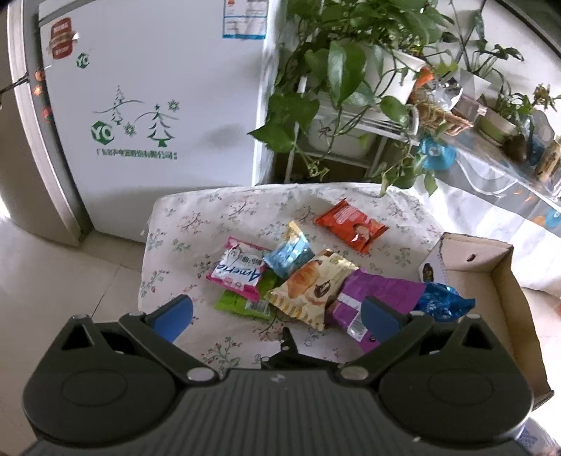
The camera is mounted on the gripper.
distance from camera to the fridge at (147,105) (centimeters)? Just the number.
37.6
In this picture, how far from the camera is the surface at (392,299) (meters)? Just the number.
0.251
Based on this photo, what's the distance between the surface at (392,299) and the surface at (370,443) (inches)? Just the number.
9.5
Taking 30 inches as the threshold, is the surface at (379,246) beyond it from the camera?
no
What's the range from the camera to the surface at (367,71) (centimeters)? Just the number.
31.7
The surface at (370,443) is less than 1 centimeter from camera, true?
no
